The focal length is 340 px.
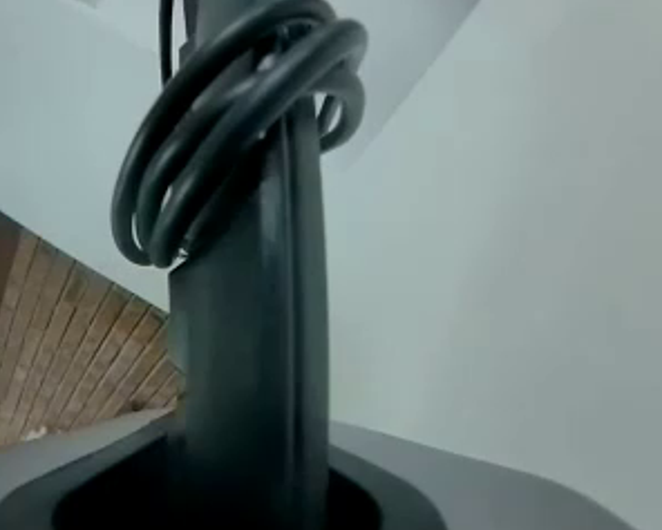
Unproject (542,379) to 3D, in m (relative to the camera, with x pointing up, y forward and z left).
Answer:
(-0.078, 0.223, -0.148)

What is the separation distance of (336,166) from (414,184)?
0.700 feet

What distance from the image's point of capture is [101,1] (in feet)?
1.416

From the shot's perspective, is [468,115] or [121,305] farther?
[121,305]

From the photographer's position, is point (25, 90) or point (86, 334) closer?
point (25, 90)

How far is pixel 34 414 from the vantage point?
3.232 ft

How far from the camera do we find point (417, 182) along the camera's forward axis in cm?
39.3

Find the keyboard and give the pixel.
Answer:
[253,269]

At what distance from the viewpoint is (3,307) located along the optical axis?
0.731 metres

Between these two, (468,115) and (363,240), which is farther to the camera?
(363,240)

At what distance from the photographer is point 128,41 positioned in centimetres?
37.4

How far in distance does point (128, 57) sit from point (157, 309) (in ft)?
2.155

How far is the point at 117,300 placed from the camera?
0.797 m

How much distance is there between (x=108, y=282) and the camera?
2.508 ft

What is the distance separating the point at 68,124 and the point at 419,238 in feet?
1.779

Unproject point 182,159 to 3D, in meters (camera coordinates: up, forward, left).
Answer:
(0.024, 0.067, 0.032)

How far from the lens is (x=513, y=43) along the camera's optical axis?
344 millimetres

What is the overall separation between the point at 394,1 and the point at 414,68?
0.450 ft
